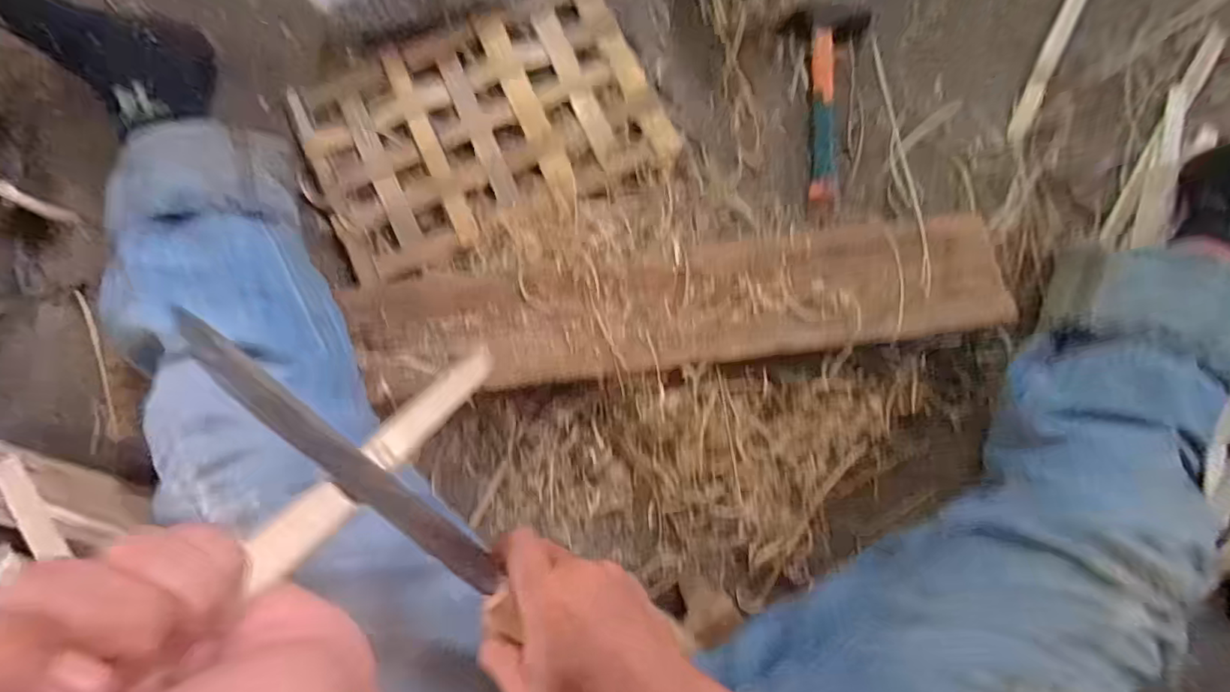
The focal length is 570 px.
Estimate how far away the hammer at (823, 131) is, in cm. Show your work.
Edges: (848, 3), (808, 201)
Physical span across the view ≈ 21.0 cm
Span in the image = √((848 − 808)² + (201 − 3)²) = 202 px
Distance = focal length × physical span ÷ span in the image = 570 × 21.0 ÷ 202 = 59.3 cm
